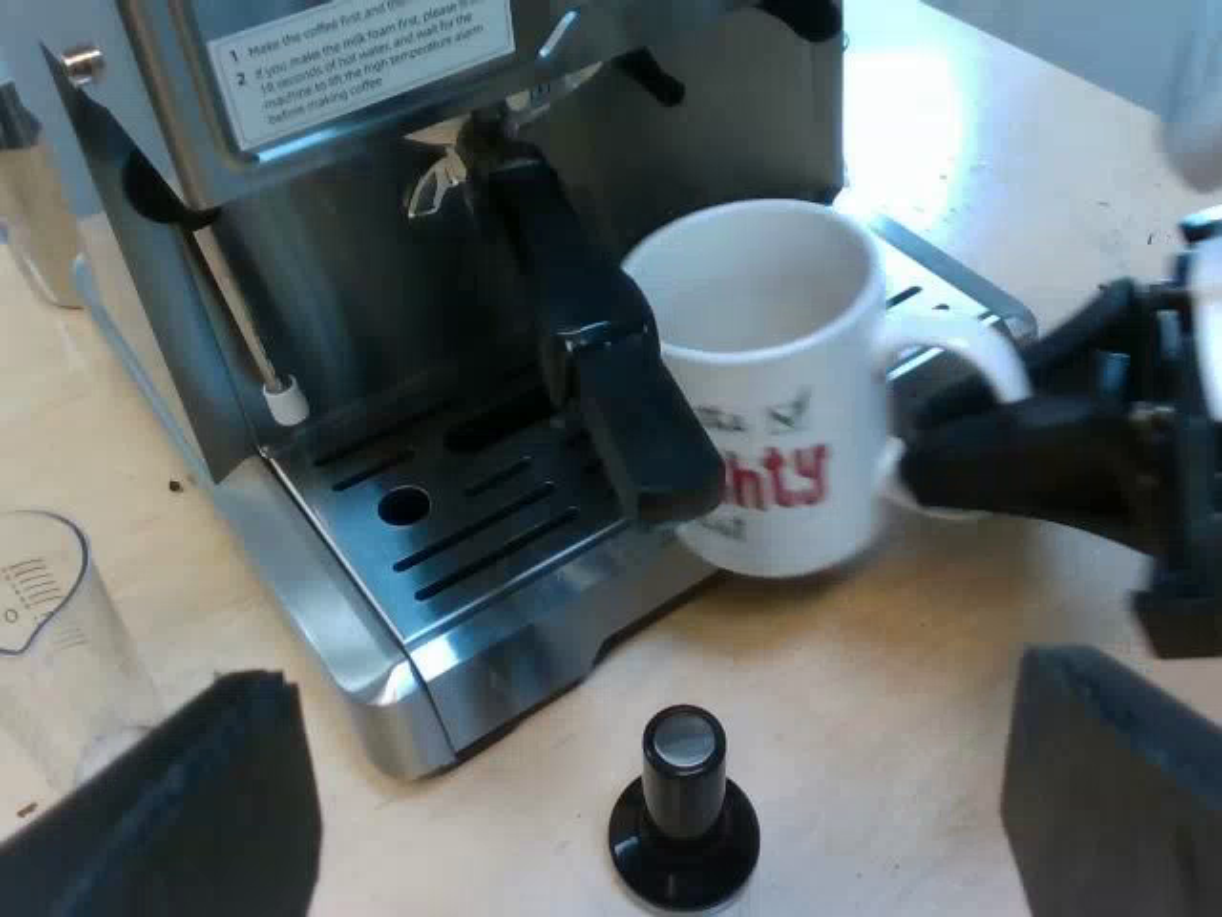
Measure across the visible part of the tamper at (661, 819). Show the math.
Physical size ≈ 4.6 cm
Edge pixels: (610, 839), (740, 789)
Size in the image = √((740 − 610)² + (839 − 789)²) = 139 px
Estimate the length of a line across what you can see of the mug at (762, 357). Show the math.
Physical size ≈ 10.5 cm
Edge pixels: (647, 239), (879, 477)
Size in the image = √((879 − 647)² + (477 − 239)²) = 332 px
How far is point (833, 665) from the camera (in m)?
0.432
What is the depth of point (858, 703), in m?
0.421
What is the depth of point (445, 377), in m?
0.458
